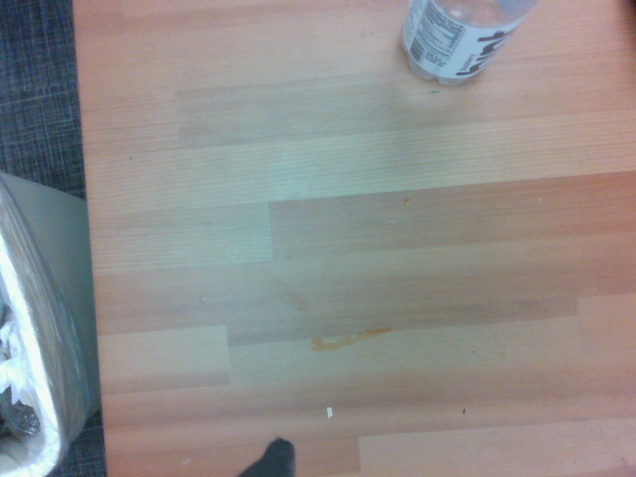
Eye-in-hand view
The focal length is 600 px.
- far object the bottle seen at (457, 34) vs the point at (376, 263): the point at (376, 263)
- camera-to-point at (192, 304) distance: 45.0 cm
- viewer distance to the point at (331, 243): 44.9 cm
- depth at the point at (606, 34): 44.7 cm
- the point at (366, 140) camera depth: 45.0 cm
